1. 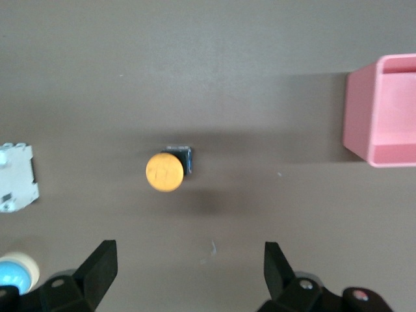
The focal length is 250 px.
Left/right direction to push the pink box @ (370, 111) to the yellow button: left.
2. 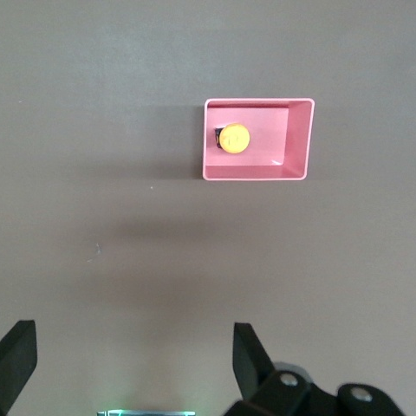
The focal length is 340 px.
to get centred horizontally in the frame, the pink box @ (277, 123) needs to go left.
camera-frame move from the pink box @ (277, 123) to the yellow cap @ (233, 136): 0.085 meters to the left, 0.037 meters down and 0.077 meters back
